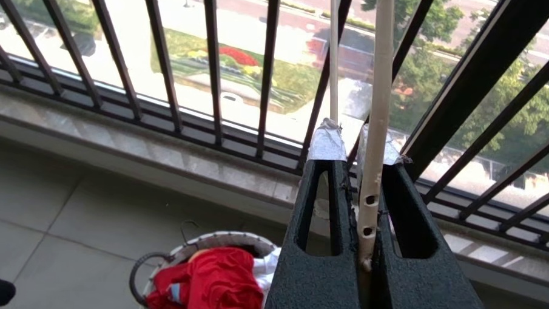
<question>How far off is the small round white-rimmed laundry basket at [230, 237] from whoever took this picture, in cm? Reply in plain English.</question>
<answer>The estimated depth of the small round white-rimmed laundry basket at [230, 237] from the camera is 103.9 centimeters.</answer>
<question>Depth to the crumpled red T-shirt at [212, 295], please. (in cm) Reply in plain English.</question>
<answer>The crumpled red T-shirt at [212, 295] sits 89.0 centimeters from the camera.</answer>
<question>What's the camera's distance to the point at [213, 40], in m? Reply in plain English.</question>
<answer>Relative to the camera, the point at [213, 40] sits at a depth of 0.849 meters.</answer>
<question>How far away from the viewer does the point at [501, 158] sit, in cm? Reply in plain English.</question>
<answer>The z-distance from the camera to the point at [501, 158] is 90.4 centimeters.</answer>
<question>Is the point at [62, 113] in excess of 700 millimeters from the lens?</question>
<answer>yes</answer>
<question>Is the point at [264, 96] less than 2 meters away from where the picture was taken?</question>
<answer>yes</answer>
